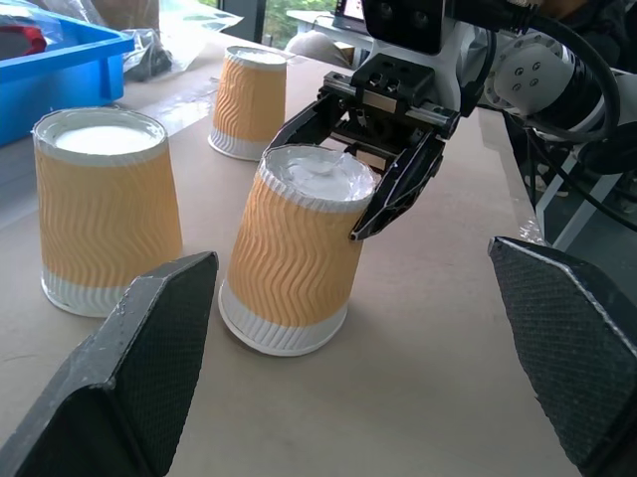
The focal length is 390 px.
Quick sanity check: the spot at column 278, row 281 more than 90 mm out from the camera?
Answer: yes
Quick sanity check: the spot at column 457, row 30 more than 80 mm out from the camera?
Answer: yes
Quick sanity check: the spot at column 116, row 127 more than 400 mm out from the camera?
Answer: no
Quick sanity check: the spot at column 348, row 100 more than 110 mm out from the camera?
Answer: yes
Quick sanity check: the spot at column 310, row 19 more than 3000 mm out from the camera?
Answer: no
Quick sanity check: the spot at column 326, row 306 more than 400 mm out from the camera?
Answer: no
